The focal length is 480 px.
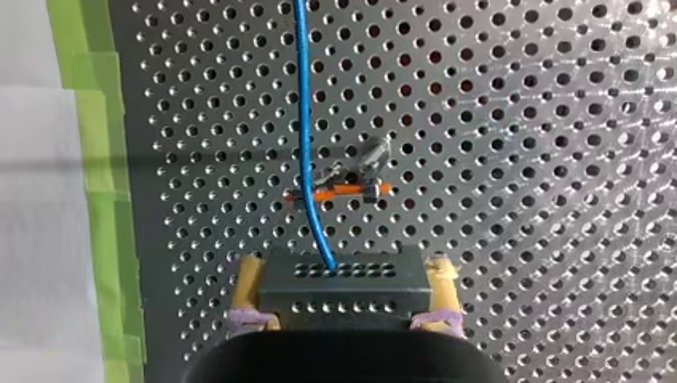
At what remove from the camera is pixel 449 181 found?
0.322m

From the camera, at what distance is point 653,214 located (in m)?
0.303

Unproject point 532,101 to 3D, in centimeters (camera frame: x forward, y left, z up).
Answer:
(30.3, -12.1, 6.5)

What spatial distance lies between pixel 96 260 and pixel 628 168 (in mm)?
392

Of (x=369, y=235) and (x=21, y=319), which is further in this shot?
(x=21, y=319)

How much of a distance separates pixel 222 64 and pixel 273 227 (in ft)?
0.394

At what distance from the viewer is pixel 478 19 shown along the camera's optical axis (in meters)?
0.299

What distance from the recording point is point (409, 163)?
1.064 feet

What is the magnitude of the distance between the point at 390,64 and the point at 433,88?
33 millimetres

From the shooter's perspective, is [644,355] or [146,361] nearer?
[644,355]

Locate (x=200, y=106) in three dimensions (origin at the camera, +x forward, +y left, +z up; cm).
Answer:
(34.4, 10.0, 7.1)

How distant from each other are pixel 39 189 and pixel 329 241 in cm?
23.9

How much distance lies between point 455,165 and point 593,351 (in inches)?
6.26

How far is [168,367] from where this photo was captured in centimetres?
39.6

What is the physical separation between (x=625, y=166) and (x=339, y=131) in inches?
7.23

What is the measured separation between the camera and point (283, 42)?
0.326m

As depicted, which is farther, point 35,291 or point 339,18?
point 35,291

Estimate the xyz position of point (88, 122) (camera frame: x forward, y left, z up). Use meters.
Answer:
(0.363, 0.190, 0.062)

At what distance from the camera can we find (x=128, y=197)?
371 mm

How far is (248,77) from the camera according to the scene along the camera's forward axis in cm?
33.4

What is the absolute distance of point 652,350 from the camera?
320 mm
